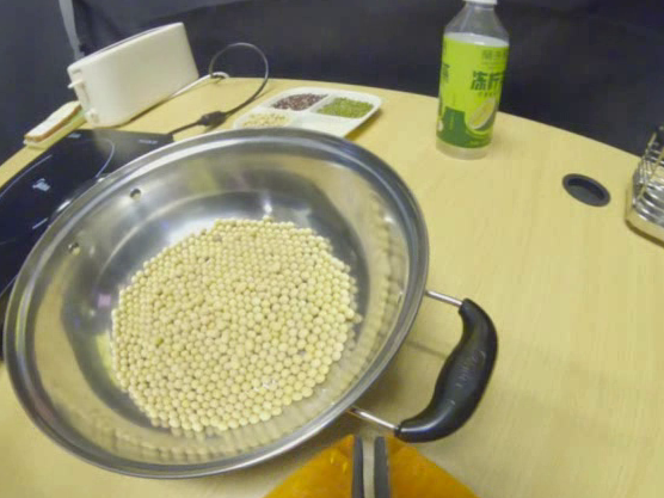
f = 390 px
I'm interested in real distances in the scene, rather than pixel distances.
- What's the straight distance from the spot at pixel (326,140) over to the spot at pixel (413,26)?
- Looks like 439 mm.
- Who is nearer to the camera, the spot at pixel (640,108) or the spot at pixel (326,140)?
- the spot at pixel (326,140)
- What is the depth value of the spot at pixel (496,88)?
- Somewhere near 321 mm.
- Estimate the camera's range to the spot at pixel (139,308).
- Roughly 241 mm.
- distance the spot at pixel (423,400) and the spot at pixel (640,108)
- About 596 mm, straight-line.
- Camera distance of the spot at pixel (435,85)?
- 576 mm or so.
- Could you check if the spot at pixel (423,400) is closer to the camera than 90 mm? (Y/N)
- N
- How far does the spot at pixel (413,26) lie from the point of view of this shot?
- 515 mm.
